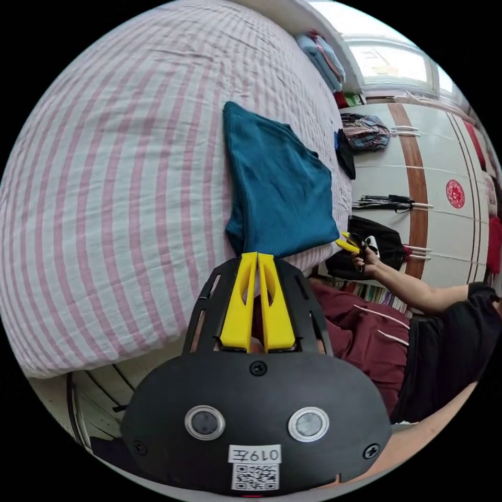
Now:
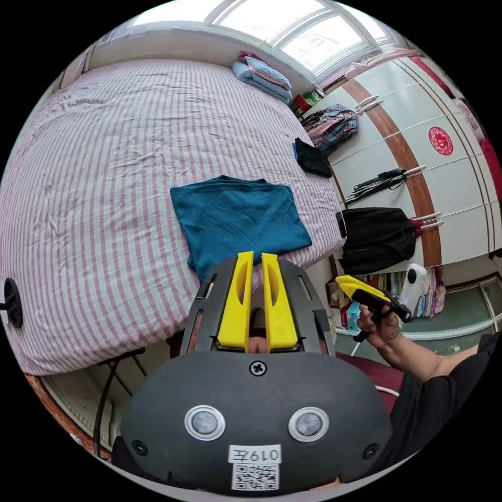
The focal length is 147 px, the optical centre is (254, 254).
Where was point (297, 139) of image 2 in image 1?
[341, 130]
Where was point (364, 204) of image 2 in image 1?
[366, 215]
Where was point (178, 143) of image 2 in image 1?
[243, 64]
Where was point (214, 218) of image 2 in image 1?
[272, 172]
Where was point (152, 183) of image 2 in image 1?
[200, 85]
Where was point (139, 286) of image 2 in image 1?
[125, 258]
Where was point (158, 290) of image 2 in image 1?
[163, 271]
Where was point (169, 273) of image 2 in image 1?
[190, 240]
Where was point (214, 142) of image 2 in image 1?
[281, 87]
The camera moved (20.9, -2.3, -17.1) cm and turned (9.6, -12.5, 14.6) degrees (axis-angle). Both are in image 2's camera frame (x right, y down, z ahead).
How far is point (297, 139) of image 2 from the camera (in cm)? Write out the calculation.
Same point in image 1: (341, 130)
Lens distortion: too large to triangulate
Depth ≈ 88.0 cm
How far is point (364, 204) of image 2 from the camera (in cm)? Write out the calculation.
Same point in image 1: (366, 215)
Lens distortion: too large to triangulate
Depth ≈ 144.8 cm
